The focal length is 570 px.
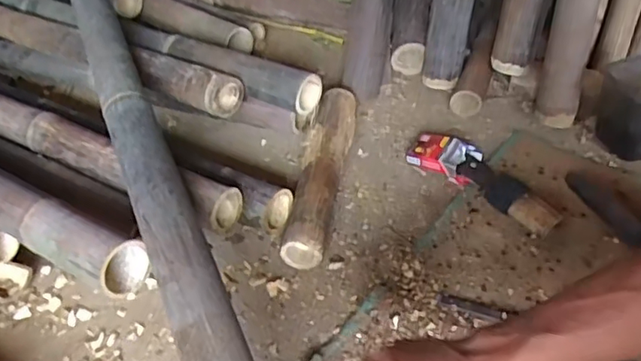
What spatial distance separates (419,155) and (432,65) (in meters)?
0.226

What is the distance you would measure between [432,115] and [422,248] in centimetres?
30.0

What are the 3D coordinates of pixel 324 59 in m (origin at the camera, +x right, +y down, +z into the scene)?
(0.009, -0.252, 1.177)

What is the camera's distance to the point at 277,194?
0.788m

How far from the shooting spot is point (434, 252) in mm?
763

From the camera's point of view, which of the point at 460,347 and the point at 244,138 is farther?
the point at 244,138

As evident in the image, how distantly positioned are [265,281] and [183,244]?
0.566 feet

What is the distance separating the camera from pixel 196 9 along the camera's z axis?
121.6cm

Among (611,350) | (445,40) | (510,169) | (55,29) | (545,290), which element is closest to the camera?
(611,350)

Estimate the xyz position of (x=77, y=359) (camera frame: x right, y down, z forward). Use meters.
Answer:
(-0.296, 0.218, 0.691)

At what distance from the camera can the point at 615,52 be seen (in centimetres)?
100.5

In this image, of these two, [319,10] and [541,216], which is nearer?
[541,216]

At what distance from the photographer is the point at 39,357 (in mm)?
696

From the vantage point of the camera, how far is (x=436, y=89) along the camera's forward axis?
1.022 m

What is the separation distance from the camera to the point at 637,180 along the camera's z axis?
824 mm

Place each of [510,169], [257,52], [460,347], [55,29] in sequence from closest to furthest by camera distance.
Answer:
[460,347], [510,169], [55,29], [257,52]

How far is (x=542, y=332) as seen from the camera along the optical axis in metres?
0.420

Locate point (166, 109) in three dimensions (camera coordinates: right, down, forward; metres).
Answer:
(-0.281, -0.130, 1.036)

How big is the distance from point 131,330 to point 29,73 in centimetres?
70.9

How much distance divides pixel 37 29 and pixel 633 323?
43.72 inches

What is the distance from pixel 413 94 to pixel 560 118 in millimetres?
258

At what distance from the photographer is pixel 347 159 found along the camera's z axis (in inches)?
35.41

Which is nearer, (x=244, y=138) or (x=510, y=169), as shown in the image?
(x=510, y=169)
